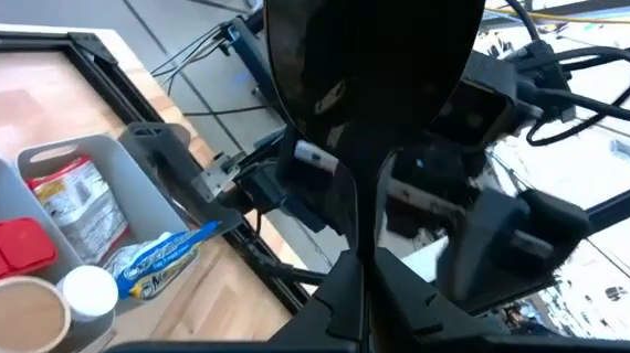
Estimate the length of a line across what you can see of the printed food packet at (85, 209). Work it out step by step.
Real size ≈ 9.6 cm
Opposite edges: (58, 171), (111, 245)
Size in the image = √((111 − 58)² + (245 − 171)²) = 91 px
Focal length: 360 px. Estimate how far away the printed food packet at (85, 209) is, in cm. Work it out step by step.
Distance = focal length × real size / size in the image = 360 × 9.6 / 91 = 38.0 cm
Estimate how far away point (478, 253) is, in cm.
18.2
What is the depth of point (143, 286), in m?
0.36
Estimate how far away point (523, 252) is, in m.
0.21
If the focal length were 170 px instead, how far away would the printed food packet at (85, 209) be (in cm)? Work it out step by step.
Distance = focal length × real size / size in the image = 170 × 9.6 / 91 = 17.9 cm
